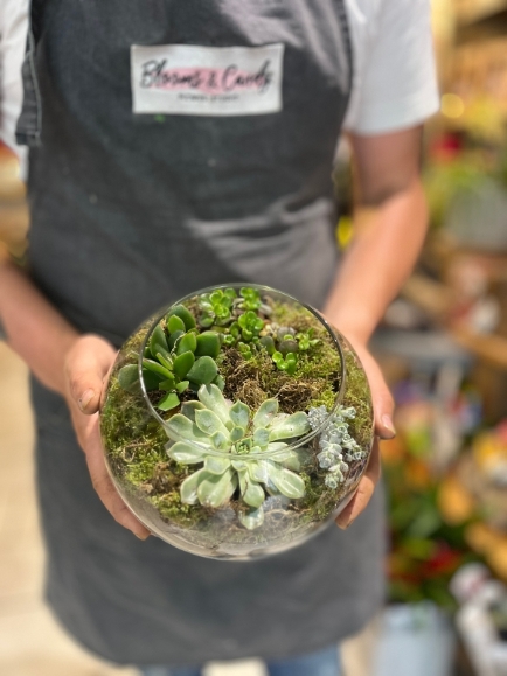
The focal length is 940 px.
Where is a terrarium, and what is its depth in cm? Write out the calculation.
Position in the image: (236, 423)
Edge pixels: (166, 539), (306, 306)
Size in the image = √((306 - 166)² + (539 - 306)²) = 272 px
Real size ≈ 21.8 cm
Distance from the camera = focal length × real size / size in the image = 940 × 21.8 / 272 = 75.3 cm
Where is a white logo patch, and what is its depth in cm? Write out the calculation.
Position in the image: (207, 79)
Edge pixels: (132, 79), (280, 79)
Size in the image = 280 - 132 = 148 px
Real size ≈ 15.2 cm
Distance from the camera = focal length × real size / size in the image = 940 × 15.2 / 148 = 96.5 cm
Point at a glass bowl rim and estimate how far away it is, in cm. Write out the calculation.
Position in the image: (262, 454)
Edge pixels: (140, 349), (344, 394)
Size in the image = √((344 - 140)² + (394 - 349)²) = 209 px
Real size ≈ 16.0 cm
Distance from the camera = focal length × real size / size in the image = 940 × 16.0 / 209 = 72.0 cm
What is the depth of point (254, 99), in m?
0.991
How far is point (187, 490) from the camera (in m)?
0.732
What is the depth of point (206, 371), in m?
0.753
